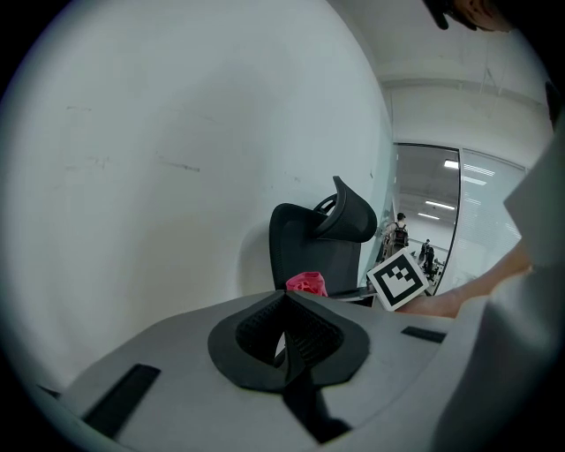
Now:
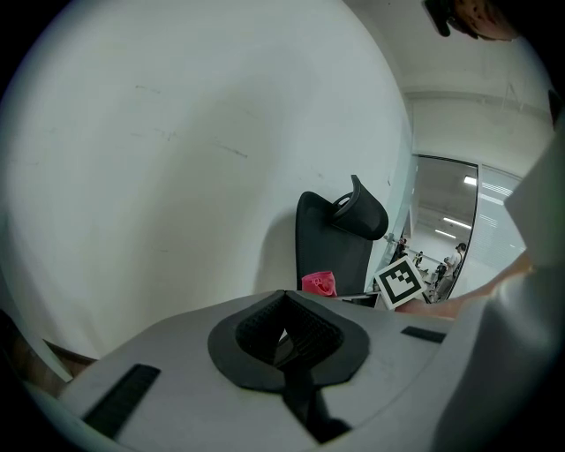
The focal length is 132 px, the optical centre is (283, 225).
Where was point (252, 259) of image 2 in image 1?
[227, 286]
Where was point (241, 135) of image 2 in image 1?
[192, 143]
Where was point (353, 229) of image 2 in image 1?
[340, 236]
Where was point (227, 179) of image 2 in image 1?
[180, 202]
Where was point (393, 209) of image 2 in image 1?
[378, 203]
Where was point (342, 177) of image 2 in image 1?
[322, 178]
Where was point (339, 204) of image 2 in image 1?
[321, 208]
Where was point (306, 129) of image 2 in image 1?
[276, 126]
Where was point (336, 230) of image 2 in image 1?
[321, 241]
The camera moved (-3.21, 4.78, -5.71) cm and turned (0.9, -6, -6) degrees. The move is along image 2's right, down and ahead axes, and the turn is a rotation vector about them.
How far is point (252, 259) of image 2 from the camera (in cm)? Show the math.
In image 1: (227, 286)
Lens distortion: too large to triangulate
Estimated depth ≈ 37.1 cm
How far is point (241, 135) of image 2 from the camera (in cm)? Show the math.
In image 1: (192, 143)
Lens distortion: too large to triangulate
Estimated depth ≈ 27.2 cm
